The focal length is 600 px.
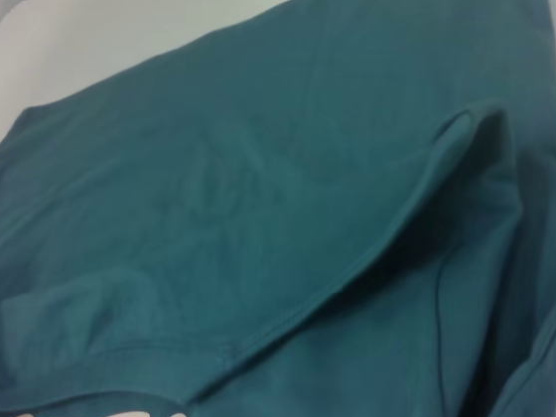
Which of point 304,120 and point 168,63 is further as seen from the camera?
point 168,63

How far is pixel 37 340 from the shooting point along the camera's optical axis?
395 millimetres

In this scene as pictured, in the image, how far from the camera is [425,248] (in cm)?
27.6

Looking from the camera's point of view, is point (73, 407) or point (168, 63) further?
point (168, 63)

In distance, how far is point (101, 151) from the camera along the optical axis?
0.528 meters

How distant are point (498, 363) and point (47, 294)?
312 millimetres

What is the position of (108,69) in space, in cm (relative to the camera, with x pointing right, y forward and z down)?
(-18.0, 64.9, -14.8)

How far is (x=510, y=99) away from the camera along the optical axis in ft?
1.033

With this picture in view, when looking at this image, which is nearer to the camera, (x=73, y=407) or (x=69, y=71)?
(x=73, y=407)

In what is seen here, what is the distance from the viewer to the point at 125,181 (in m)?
0.472

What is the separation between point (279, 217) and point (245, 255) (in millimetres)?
29

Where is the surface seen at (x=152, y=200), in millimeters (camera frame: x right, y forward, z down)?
(-90, 435, -6)

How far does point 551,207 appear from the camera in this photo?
10.16 inches

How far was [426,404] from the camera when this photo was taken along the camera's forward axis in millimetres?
236

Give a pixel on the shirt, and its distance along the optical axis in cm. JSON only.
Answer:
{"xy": [260, 174], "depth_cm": 38.6}

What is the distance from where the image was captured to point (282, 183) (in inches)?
14.50

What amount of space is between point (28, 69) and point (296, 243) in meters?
0.614

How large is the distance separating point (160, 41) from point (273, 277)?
38.9 cm
